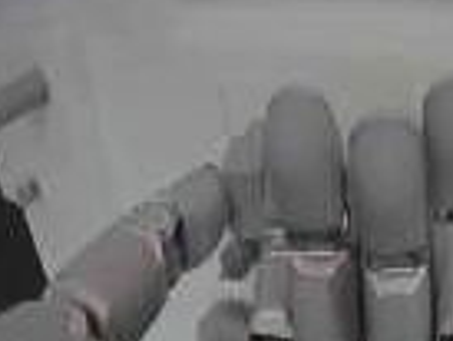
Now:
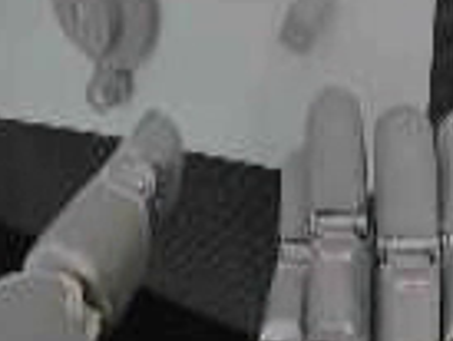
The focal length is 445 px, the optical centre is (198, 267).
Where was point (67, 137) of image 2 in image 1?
out of view
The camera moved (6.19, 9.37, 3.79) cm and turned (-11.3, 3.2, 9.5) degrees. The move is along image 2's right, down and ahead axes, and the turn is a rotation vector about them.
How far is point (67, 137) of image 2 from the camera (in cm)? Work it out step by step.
Match in image 1: out of view, so can't triangulate
Depth by eye: about 29.8 cm
